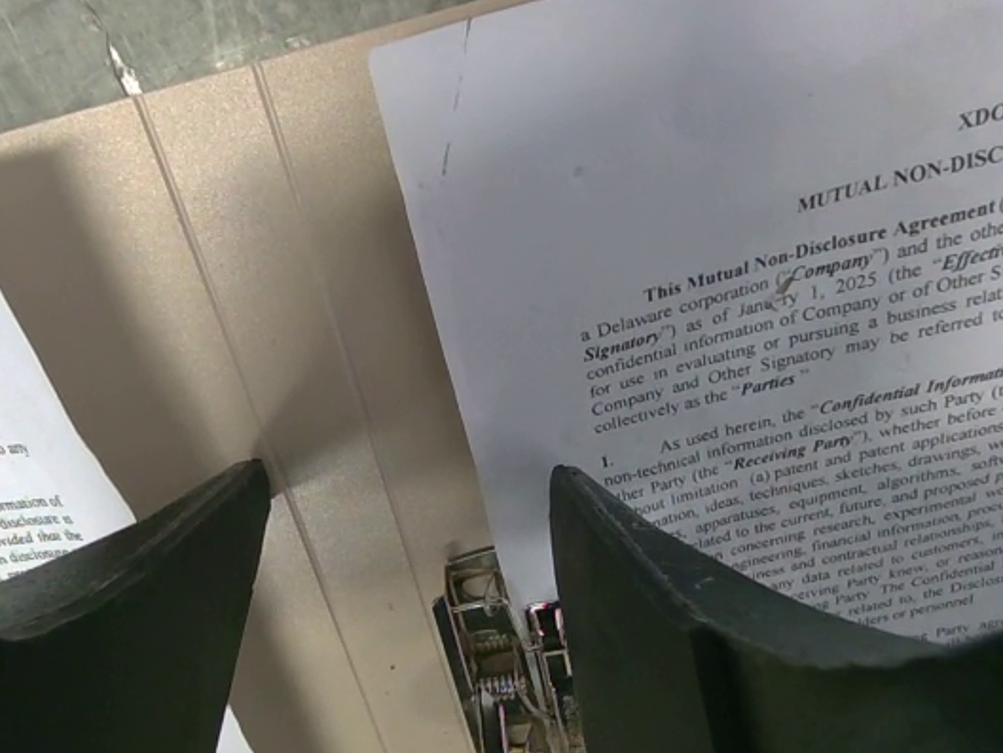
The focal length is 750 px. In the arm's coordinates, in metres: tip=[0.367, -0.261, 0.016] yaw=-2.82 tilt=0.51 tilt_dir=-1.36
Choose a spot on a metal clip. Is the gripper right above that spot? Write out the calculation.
Metal clip: pixel (510, 700)
Where the gripper would land: (403, 470)
Gap right in the image: about 0.025 m
Gap up in the image: about -0.061 m
Image right, in the arm's axes = (cos(yaw), sin(yaw)) = (cos(-2.82), sin(-2.82)) = (-0.949, -0.316)
Image up, in the arm's axes = (-sin(yaw), cos(yaw)) = (0.316, -0.949)
Move = gap right * image right + gap up * image up = 0.025 * (-0.949, -0.316) + (-0.061) * (0.316, -0.949) = (-0.043, 0.050) m
Target = tip + move = (0.367, -0.261) + (-0.043, 0.050) = (0.324, -0.211) m
Length of the move = sqrt((-0.043)^2 + 0.050^2) = 0.066 m
Lined up (within 0.02 m)? 0.066 >= 0.02, so no
